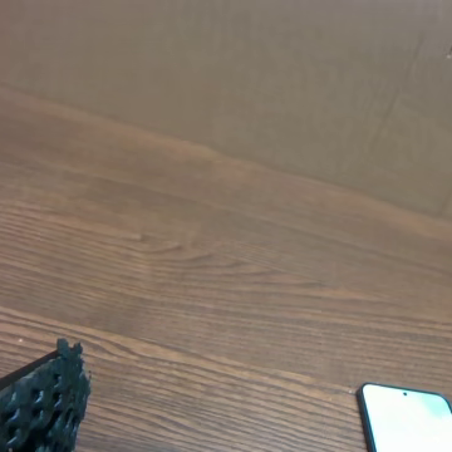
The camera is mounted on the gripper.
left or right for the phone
Right for the phone.
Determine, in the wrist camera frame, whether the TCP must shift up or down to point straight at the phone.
Down from the camera's view.
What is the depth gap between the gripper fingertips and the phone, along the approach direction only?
Estimated 13.6 cm.
